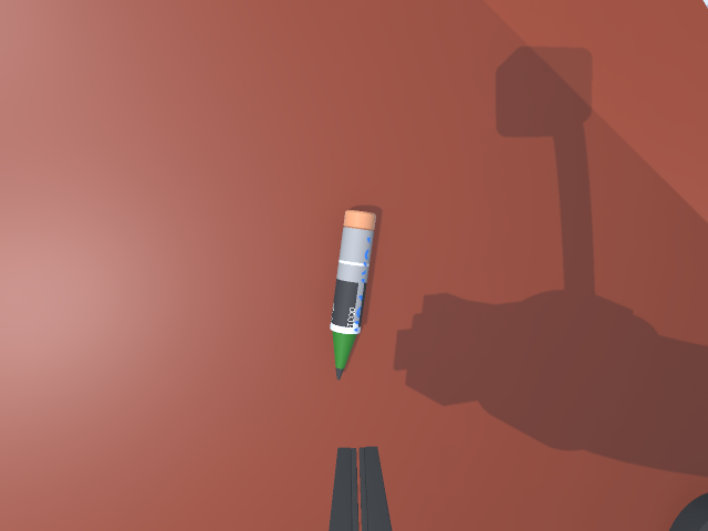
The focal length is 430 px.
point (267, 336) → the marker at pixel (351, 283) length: 59 mm
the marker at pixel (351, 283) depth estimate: 242 mm
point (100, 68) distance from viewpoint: 217 mm
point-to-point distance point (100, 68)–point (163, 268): 105 mm
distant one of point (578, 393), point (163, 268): Point (578, 393)
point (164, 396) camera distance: 242 mm
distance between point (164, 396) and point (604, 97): 333 mm
